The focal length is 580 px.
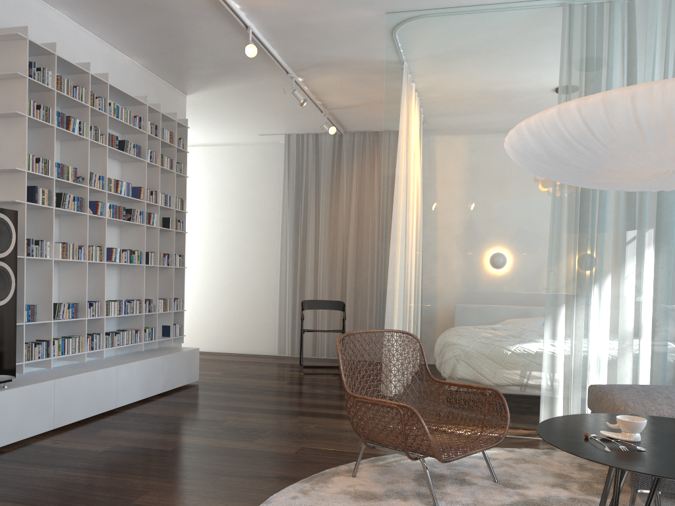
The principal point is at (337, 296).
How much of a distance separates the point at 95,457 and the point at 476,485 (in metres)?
1.99

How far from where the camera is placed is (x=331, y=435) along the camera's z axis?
12.1 feet

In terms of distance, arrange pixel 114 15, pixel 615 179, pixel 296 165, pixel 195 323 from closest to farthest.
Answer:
pixel 615 179 < pixel 114 15 < pixel 296 165 < pixel 195 323

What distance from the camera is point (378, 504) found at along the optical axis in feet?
8.29

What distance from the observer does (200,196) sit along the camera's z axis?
782 centimetres

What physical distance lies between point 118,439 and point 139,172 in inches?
89.4

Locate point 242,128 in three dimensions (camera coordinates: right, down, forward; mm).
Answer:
(-1142, -2015, 6989)

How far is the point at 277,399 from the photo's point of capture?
4773 millimetres

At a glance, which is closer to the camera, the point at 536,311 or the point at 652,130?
the point at 652,130

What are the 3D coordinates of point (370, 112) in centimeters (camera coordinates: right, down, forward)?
(35, -196, 621)

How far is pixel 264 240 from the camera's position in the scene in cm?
762

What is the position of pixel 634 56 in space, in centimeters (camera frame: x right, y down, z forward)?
(181, -147, 356)

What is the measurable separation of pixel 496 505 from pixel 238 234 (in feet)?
19.0

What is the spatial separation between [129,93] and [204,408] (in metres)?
2.67

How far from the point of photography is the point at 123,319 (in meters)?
4.80

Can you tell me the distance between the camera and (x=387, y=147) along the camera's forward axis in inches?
154

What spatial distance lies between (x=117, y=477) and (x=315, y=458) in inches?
39.9

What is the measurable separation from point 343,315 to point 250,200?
2.25 m

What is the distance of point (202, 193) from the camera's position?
7.82 meters

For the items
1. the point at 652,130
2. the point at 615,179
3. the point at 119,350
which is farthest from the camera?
the point at 119,350

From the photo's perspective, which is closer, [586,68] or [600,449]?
[600,449]

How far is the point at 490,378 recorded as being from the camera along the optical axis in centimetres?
379

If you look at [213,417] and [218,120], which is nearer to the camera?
[213,417]
